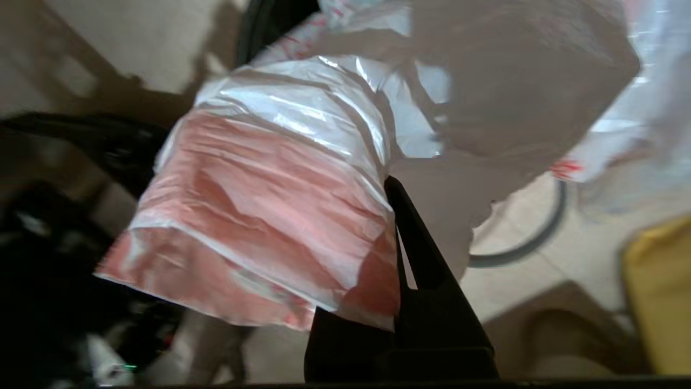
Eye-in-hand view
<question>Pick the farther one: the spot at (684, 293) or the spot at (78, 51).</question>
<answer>The spot at (78, 51)</answer>
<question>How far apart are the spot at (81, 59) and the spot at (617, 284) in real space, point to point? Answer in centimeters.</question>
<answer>~105.9 centimetres</answer>
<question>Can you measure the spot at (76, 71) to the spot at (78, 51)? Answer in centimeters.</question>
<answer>~4.4 centimetres</answer>
